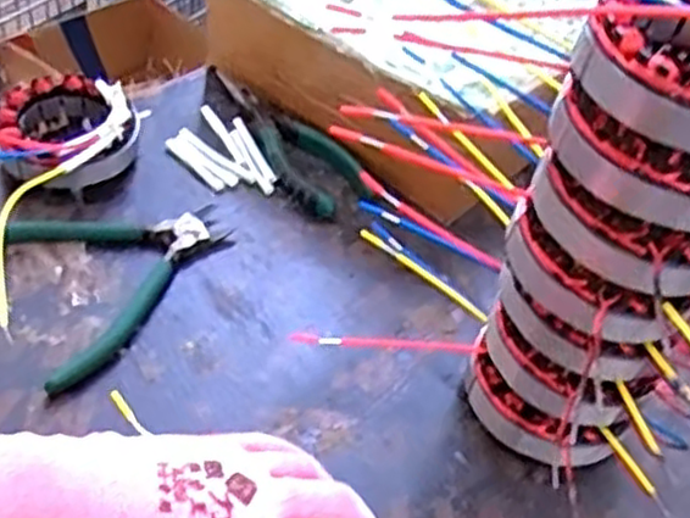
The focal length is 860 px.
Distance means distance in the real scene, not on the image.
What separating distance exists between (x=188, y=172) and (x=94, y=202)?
0.06 metres

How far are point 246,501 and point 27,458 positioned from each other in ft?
0.26

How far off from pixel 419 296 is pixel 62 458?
259 millimetres

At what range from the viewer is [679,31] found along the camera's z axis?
0.34m

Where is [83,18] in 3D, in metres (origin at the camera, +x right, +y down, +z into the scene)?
(-0.360, -0.330, 1.165)

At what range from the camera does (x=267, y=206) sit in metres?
0.54

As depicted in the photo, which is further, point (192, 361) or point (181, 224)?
point (181, 224)

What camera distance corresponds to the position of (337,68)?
564 mm

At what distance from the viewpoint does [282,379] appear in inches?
17.96

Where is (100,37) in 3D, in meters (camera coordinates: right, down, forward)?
(-0.340, -0.308, 1.178)

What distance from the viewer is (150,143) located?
56.8 cm

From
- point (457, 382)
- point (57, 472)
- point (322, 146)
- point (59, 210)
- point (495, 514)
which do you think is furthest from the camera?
point (322, 146)

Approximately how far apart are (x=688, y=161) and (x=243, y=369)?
0.25 metres

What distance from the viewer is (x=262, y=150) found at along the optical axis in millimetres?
574

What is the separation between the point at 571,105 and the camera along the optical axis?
1.073ft

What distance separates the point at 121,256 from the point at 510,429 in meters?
0.24

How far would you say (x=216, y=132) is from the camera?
0.58 metres

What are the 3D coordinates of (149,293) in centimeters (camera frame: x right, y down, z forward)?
(-10.9, 1.9, 47.7)

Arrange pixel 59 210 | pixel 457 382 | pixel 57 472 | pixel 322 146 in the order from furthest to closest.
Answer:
1. pixel 322 146
2. pixel 59 210
3. pixel 457 382
4. pixel 57 472

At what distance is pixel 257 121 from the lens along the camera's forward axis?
23.20 inches

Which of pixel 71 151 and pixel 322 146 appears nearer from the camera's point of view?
pixel 71 151

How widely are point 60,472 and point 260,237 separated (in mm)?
250
